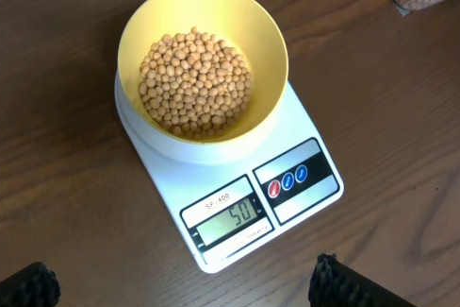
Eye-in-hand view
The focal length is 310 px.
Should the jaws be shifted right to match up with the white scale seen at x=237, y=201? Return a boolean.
true

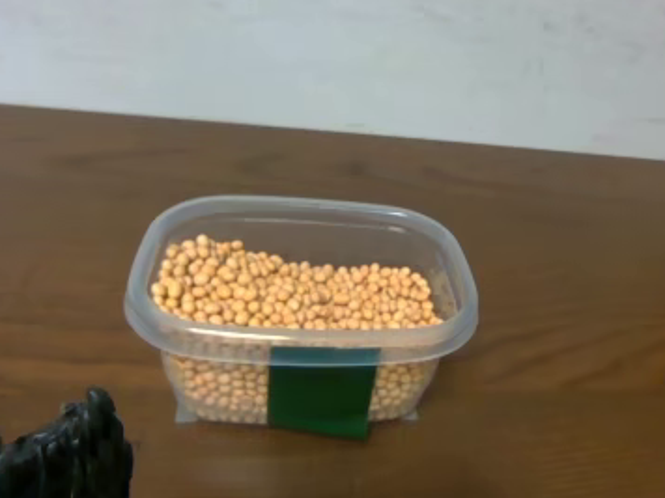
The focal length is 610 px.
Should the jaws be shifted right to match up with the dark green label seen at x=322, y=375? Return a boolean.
false

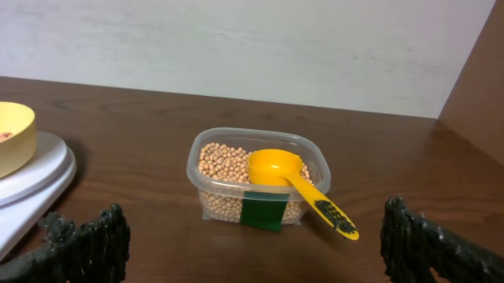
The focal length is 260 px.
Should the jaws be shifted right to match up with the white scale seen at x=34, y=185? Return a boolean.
false

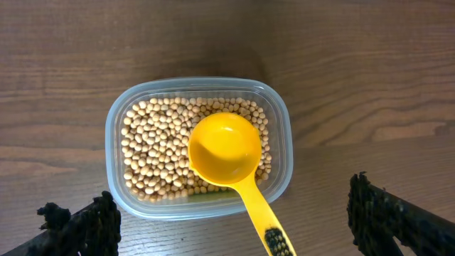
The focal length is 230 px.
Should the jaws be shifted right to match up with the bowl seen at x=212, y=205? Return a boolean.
false

